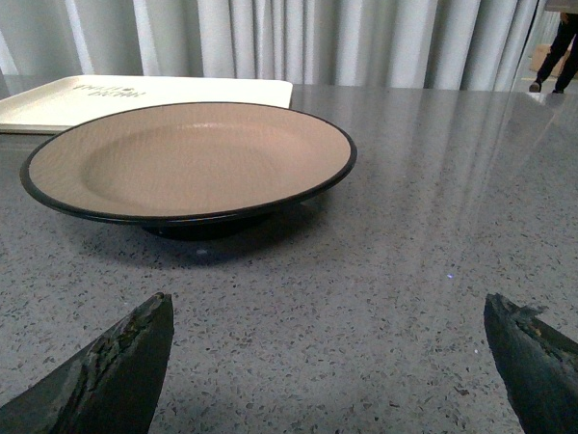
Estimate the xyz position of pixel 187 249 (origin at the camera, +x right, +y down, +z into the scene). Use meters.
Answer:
(-0.065, 0.021, 0.245)

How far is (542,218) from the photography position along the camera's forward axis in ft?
0.953

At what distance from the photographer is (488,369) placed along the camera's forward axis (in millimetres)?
169

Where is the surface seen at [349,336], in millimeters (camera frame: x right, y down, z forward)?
(29, 58, 185)

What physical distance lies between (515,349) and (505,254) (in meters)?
0.184

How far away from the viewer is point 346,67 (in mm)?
693

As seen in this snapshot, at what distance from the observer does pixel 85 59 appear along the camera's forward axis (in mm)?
691

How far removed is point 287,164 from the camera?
11.81 inches

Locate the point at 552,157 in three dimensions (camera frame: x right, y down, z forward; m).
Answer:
(0.278, -0.063, 0.402)

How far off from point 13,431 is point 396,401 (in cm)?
13.7

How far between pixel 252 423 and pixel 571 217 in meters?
0.285

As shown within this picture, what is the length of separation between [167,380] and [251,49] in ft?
2.060

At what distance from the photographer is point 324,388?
6.32 inches

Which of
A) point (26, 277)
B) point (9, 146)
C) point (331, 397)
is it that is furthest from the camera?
point (9, 146)

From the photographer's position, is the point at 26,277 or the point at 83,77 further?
the point at 83,77

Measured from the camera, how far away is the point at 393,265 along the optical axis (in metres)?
0.235

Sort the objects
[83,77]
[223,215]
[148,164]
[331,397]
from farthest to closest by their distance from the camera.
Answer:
1. [83,77]
2. [148,164]
3. [223,215]
4. [331,397]

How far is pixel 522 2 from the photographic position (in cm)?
61.1

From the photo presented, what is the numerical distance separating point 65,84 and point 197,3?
0.880ft

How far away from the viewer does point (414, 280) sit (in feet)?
0.732

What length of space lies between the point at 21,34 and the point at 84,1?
16.2 cm

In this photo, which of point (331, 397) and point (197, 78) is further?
point (197, 78)

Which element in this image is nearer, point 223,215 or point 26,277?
point 223,215
